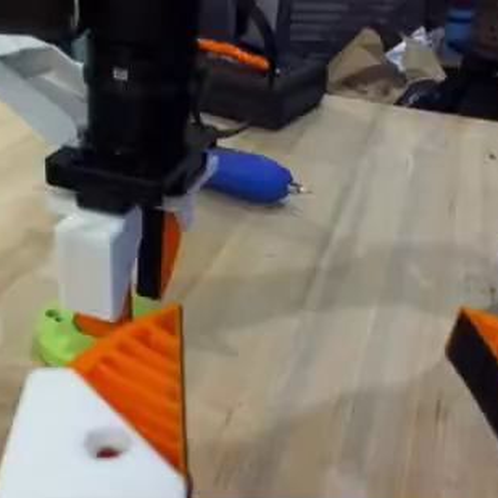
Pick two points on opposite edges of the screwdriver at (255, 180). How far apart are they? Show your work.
Real span ≈ 4.9 cm
Edges: (251, 202), (261, 155)
Span in the image = sqrt((261 - 251)^2 + (202 - 155)^2) = 48 px
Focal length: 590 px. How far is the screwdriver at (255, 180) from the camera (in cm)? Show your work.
Distance = focal length * real span / span in the image = 590 * 4.9 / 48 = 60.2 cm
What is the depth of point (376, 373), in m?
0.415
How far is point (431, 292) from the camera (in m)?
0.498
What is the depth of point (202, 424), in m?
0.370
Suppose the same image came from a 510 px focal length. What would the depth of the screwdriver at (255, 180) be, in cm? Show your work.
Distance = focal length * real span / span in the image = 510 * 4.9 / 48 = 52.1 cm
